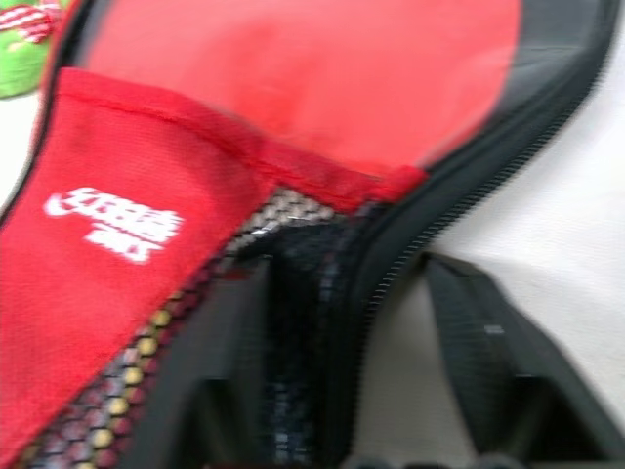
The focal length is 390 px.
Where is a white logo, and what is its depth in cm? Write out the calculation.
Location: (129, 229)
Endpoints: (104, 246), (118, 197)
Size in pixels = √((118 - 104)² + (246 - 197)²) = 51 px
True size ≈ 1.3 cm
Depth = focal length · true size / size in pixels = 390 · 1.3 / 51 = 9.9 cm
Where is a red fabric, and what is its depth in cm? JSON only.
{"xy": [140, 144], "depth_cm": 10.2}
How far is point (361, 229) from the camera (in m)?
0.088
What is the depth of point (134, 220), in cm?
9.5
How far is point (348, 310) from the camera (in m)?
0.086
